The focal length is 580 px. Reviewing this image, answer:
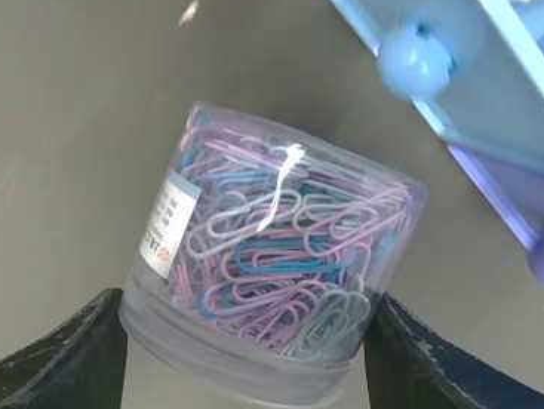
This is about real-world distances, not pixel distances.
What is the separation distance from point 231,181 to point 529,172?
8.3cm

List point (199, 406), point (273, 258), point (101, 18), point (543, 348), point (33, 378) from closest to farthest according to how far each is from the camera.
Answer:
point (33, 378) → point (273, 258) → point (101, 18) → point (199, 406) → point (543, 348)

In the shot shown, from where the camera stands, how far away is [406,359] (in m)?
0.107

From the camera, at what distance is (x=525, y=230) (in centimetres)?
20.0

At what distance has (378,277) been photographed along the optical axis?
0.399 feet

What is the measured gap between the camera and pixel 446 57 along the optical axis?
0.140 m

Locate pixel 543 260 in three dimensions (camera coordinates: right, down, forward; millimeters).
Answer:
(79, 16, 170)

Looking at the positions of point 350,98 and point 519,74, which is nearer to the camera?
point 519,74

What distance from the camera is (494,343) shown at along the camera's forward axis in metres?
0.217

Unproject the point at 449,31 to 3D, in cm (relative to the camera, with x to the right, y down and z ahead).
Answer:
(3.9, -3.8, 13.0)

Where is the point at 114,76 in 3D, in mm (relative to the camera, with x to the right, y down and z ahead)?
(-46, -37, 170)

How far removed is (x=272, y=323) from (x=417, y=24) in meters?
0.080

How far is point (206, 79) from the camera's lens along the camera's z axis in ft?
0.575

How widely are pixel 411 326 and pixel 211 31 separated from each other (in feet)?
0.343

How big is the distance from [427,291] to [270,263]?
0.111 metres

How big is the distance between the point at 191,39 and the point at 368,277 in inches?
3.68

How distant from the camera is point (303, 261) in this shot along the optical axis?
0.371ft

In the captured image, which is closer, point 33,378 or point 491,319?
point 33,378

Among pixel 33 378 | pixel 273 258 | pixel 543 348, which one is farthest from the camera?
pixel 543 348

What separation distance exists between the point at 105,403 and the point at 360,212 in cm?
6.4

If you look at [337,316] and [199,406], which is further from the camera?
[199,406]

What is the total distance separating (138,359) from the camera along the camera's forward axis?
0.192m

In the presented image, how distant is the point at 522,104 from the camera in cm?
12.6
